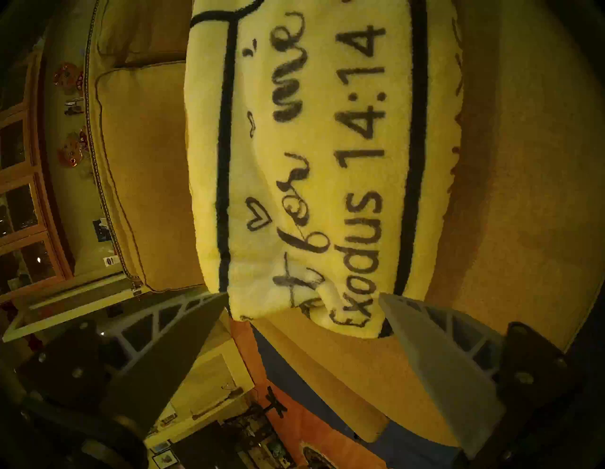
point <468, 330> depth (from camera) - 7 centimetres
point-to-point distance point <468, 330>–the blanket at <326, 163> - 12 centimetres
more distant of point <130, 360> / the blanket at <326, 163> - The blanket at <326, 163>
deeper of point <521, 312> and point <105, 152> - Point <105, 152>
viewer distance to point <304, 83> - 15 centimetres
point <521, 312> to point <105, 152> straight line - 80 centimetres
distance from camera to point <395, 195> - 15 centimetres
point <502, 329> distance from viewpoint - 17 centimetres
